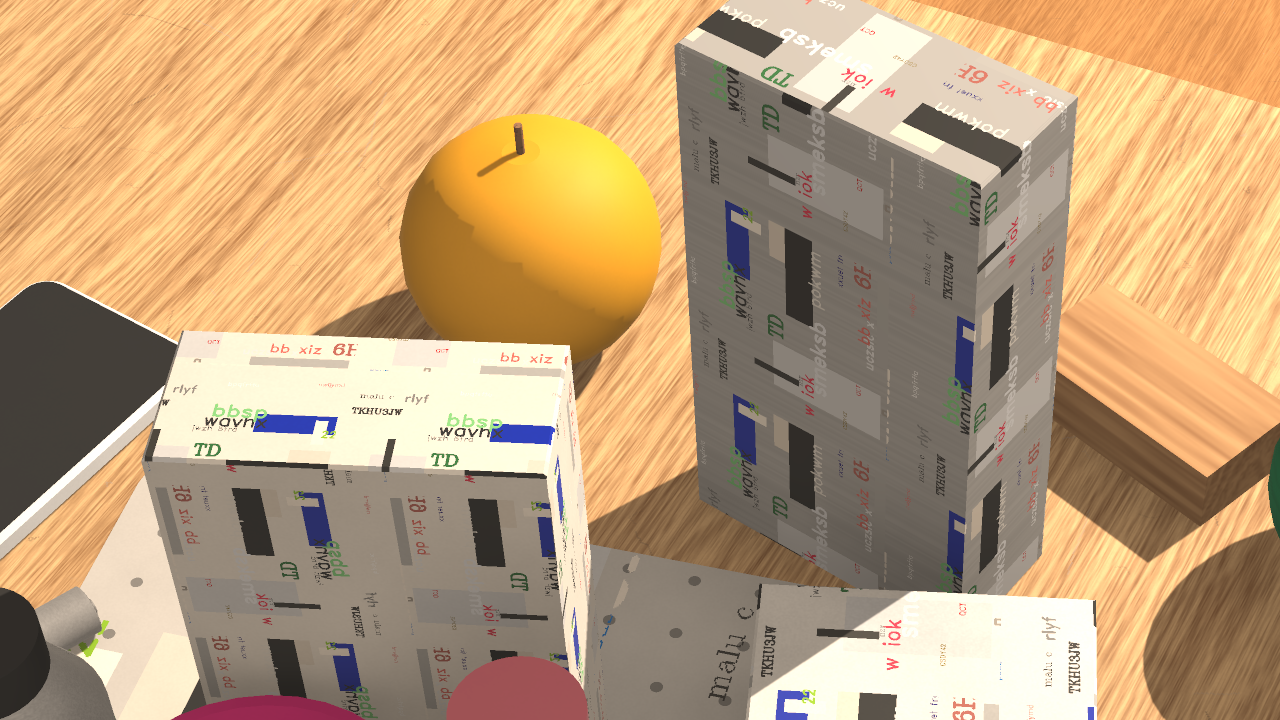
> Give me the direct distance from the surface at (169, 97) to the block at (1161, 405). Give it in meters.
About 0.36 meters.
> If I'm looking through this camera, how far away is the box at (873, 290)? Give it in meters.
0.68 meters.
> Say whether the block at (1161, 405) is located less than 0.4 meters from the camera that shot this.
No.
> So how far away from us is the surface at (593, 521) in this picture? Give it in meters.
Roughly 0.79 meters from the viewpoint.
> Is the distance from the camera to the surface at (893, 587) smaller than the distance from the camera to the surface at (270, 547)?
No.
